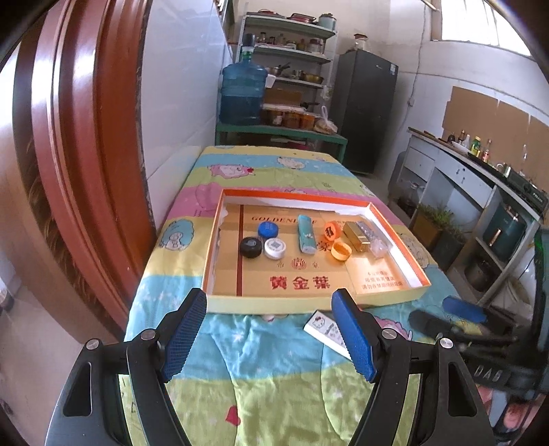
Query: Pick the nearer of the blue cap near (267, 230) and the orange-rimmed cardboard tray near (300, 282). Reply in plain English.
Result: It's the orange-rimmed cardboard tray.
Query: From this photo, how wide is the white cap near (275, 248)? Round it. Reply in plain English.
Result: My estimate is 0.03 m.
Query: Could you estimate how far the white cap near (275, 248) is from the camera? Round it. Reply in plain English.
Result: Estimated at 0.28 m.
